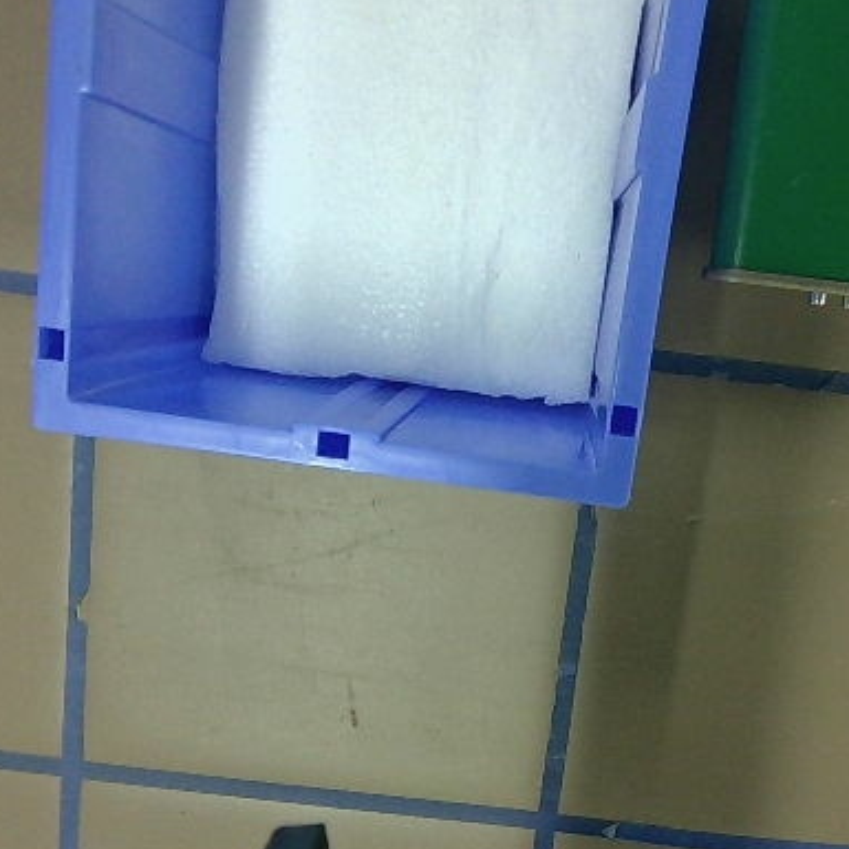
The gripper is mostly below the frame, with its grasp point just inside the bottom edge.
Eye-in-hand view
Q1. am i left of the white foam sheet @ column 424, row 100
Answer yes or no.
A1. No.

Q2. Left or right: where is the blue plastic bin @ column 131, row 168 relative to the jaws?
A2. It's left for the blue plastic bin @ column 131, row 168.

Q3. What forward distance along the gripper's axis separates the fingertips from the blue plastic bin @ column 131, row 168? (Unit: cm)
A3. The blue plastic bin @ column 131, row 168: 21.2 centimetres.

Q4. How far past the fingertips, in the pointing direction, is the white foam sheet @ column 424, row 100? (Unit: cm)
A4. Roughly 27.9 centimetres ahead of the tips.

